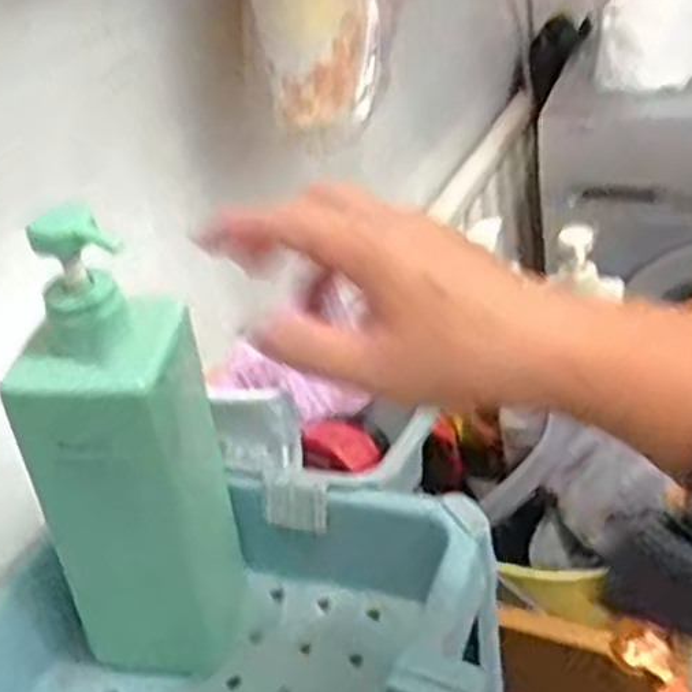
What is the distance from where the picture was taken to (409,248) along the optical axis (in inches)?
12.01

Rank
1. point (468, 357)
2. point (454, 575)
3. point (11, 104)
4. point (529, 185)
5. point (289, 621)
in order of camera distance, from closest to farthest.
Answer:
point (468, 357) → point (454, 575) → point (289, 621) → point (11, 104) → point (529, 185)

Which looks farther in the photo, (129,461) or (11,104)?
(11,104)

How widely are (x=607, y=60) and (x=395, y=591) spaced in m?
1.03

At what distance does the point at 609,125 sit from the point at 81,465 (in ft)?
3.45

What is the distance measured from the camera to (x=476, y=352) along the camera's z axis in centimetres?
29.5

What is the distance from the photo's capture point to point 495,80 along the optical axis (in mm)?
1401

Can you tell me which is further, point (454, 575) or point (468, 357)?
point (454, 575)

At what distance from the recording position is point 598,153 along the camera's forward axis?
1312 millimetres

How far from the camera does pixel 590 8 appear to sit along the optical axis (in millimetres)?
1644

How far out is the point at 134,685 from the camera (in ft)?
1.61

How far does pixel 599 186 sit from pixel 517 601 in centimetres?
82.5

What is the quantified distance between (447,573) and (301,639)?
0.09 meters

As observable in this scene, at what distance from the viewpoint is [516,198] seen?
1441 mm

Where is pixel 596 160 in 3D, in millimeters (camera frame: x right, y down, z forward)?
(356, -265, 1316)

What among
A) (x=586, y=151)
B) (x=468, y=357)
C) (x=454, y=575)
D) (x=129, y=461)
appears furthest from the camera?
(x=586, y=151)

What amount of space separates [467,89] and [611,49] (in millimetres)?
211

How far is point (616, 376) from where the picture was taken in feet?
0.92

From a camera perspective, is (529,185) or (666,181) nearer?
(666,181)

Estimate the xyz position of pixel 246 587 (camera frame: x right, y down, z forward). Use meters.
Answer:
(-0.057, 0.136, 0.535)

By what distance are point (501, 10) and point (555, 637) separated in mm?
1025

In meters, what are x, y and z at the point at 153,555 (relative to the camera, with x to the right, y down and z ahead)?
(-0.094, 0.102, 0.457)

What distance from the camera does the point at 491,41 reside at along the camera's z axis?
1.34 meters
